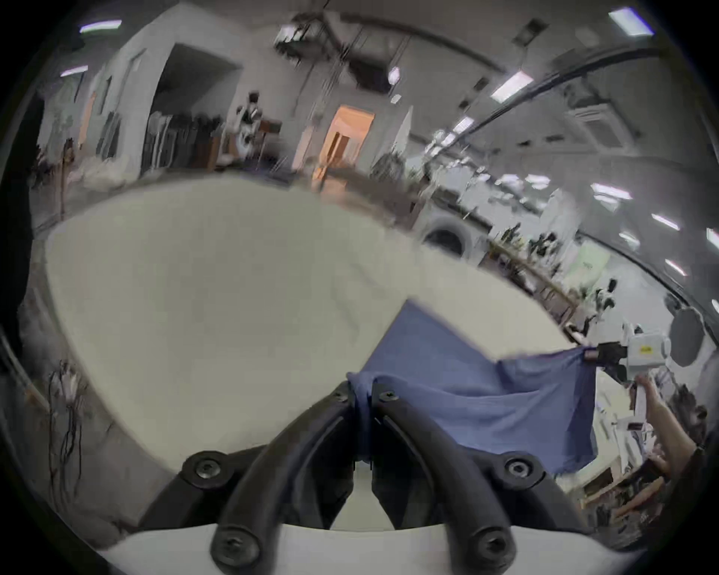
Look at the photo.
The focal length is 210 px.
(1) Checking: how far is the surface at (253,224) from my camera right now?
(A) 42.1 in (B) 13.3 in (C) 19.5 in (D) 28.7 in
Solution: C
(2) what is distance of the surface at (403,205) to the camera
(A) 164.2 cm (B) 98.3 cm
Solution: A
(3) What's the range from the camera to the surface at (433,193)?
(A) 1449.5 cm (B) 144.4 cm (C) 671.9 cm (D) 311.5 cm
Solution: B
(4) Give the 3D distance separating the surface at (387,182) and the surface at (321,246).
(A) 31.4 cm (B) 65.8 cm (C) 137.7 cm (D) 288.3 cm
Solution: C
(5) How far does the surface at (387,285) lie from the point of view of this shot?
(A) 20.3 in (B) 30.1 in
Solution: A
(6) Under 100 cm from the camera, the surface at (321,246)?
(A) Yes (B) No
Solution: A
